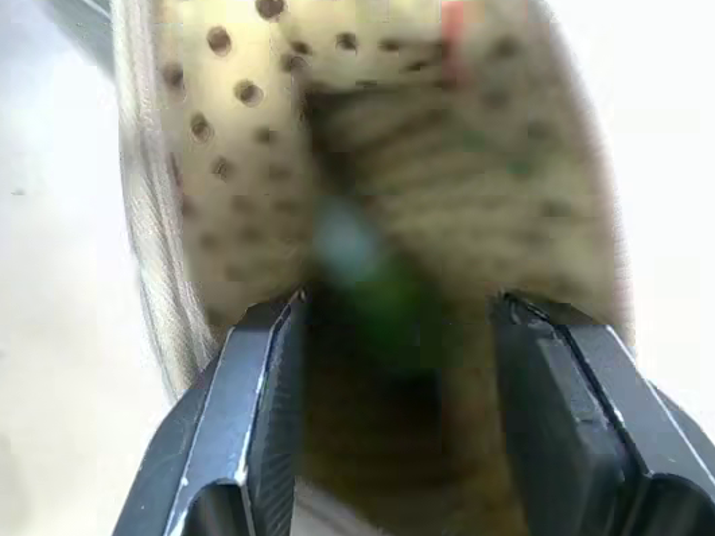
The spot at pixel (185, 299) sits 8cm from the camera.
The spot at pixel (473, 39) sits 9cm from the camera.
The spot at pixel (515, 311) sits 8cm from the camera.
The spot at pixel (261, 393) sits 6cm from the camera.
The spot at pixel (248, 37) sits 10cm from the camera.
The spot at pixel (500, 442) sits 9cm from the camera.
